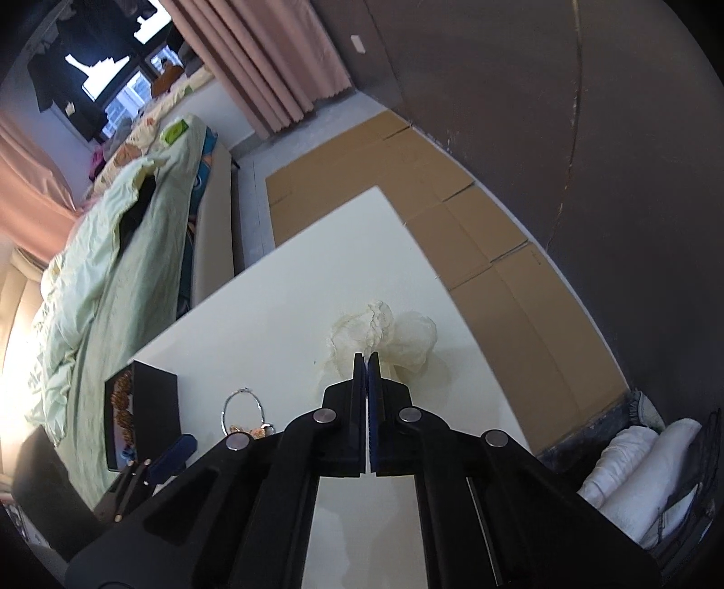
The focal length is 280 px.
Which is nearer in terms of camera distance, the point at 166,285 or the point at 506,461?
the point at 506,461

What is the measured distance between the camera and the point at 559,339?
19.76 inches

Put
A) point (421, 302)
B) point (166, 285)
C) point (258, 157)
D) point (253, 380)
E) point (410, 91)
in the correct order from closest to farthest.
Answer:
point (421, 302)
point (253, 380)
point (166, 285)
point (410, 91)
point (258, 157)

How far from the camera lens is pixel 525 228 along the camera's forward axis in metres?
0.64

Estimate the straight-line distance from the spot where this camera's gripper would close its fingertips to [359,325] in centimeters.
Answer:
2.9

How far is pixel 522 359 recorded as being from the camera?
1.713 ft

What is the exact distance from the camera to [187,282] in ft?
2.02

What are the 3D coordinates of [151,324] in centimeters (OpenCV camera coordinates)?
(-40.2, 6.4, 41.4)

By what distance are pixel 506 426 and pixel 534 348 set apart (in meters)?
0.49

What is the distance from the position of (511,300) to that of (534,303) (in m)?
0.06

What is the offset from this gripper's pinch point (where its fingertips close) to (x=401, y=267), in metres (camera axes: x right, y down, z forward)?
(0.027, -0.053, 0.074)

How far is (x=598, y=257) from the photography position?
1.292 ft

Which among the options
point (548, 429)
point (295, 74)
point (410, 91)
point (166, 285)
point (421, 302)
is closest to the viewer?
point (421, 302)

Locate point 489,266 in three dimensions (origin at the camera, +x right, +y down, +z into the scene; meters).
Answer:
(0.314, -0.060, 0.641)

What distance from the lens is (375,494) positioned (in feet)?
0.47

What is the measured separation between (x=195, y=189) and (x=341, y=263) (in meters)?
0.89

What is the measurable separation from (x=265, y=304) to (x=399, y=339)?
0.477ft

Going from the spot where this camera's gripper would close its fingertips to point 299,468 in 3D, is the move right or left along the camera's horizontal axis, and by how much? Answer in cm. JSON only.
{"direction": "left", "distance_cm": 1.7}

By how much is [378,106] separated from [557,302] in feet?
3.98

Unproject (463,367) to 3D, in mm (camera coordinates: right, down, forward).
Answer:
(61, 46, 157)

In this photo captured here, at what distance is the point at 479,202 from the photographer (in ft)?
2.40

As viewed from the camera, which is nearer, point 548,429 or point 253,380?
point 253,380

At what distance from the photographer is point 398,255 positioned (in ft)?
0.69

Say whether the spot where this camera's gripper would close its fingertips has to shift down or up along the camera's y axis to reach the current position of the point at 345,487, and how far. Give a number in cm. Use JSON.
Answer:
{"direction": "down", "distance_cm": 9.5}

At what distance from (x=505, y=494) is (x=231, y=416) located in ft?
0.75

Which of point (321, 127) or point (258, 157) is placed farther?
point (258, 157)

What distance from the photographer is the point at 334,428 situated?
77mm
